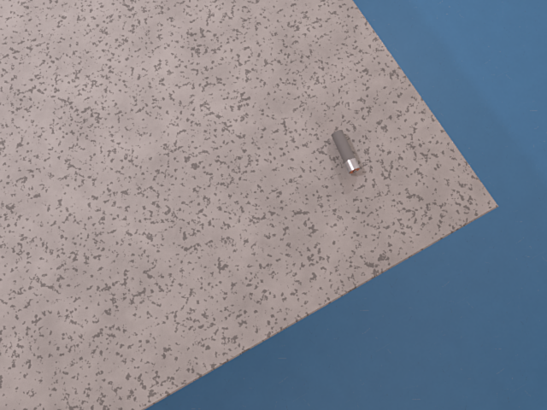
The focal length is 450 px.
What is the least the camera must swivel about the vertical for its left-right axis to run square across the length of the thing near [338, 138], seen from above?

21°

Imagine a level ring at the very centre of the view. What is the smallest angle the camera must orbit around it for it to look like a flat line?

75°

